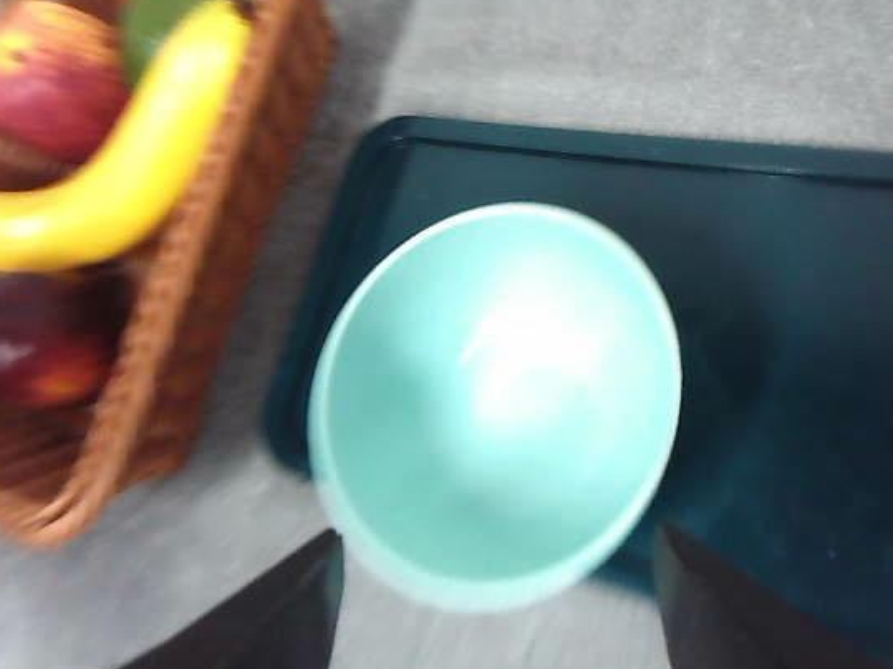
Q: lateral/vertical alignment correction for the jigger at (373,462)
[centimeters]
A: No jigger in this image
